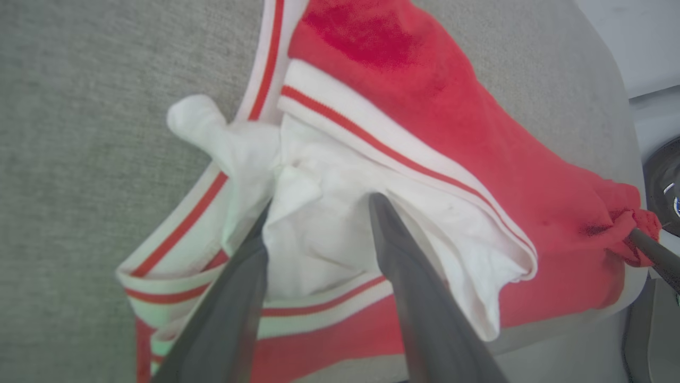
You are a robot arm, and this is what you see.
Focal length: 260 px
Operator: Could you check which is nearer to the camera, the garment at <452, 133> or pixel <101, 169>?
Robot: pixel <101, 169>
Operator: Of pixel <605, 19> and pixel <130, 84>, which lies nearer to the camera?
Robot: pixel <130, 84>
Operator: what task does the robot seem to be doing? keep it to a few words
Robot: handling or folding a garment
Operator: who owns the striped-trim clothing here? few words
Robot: can't tell from a photo
Operator: How far does pixel <162, 125> lie from the point of view of this shot? Measure in inches. Round it. Leave out the unit.
Robot: 3
Operator: Measure how far pixel <259, 204> and the garment at <452, 133> are from each other. Measure in inches. Round it. Leave out the unit.
Robot: 4
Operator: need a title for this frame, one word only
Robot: Laundry
